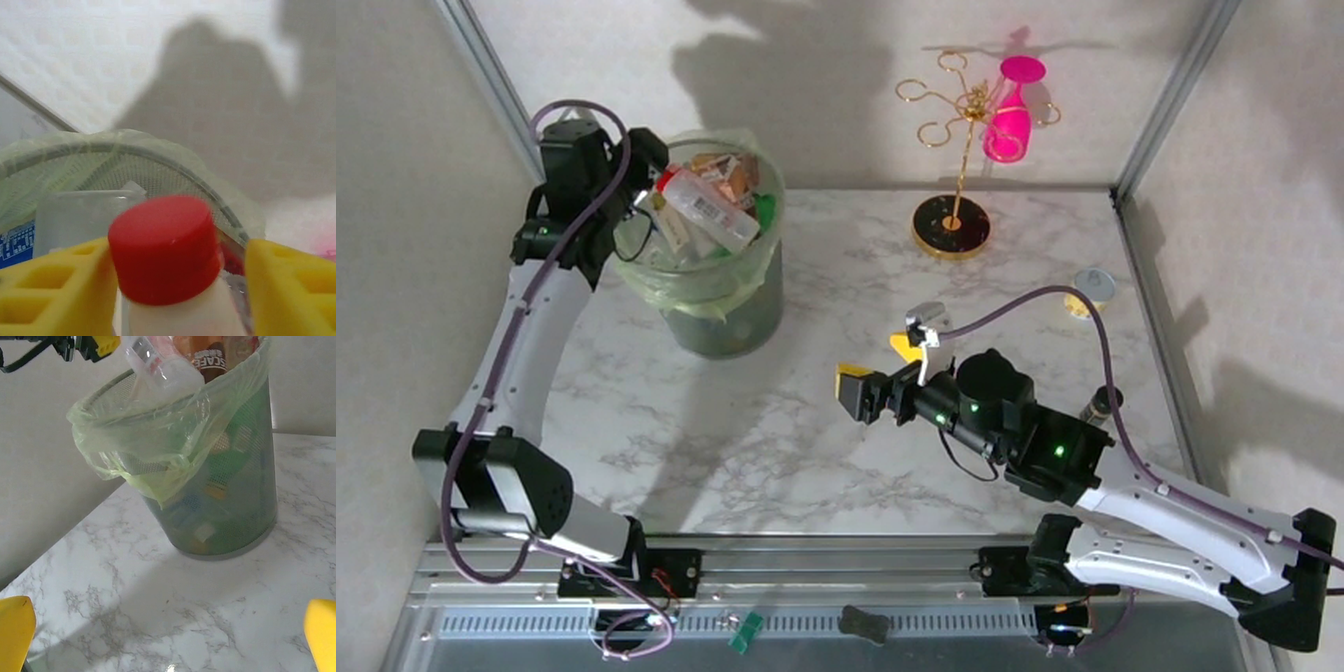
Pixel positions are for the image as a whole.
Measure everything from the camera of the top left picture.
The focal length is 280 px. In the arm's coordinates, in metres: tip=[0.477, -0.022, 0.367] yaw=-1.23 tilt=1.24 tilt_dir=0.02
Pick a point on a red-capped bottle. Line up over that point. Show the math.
Red-capped bottle: pixel (159, 245)
Spot straight below the gripper: (183, 252)
Gap right in the picture ≈ -0.016 m
Gap up in the picture ≈ -0.004 m
Picture right, in the arm's axes = (cos(yaw), sin(yaw)) = (cos(-1.23), sin(-1.23)) = (0.334, -0.942)
Picture up, in the arm's axes = (-sin(yaw), cos(yaw)) = (0.942, 0.334)
Move = gap right × picture right + gap up × picture up = -0.016 × (0.334, -0.942) + (-0.004) × (0.942, 0.334) = (-0.009, 0.014) m
Target = tip + move = (0.477, -0.022) + (-0.009, 0.014) = (0.468, -0.008) m
Length of the move = √((-0.009)² + 0.014²) = 0.017 m
Lined up before moving (within 0.02 m)? 0.017 < 0.02, so yes
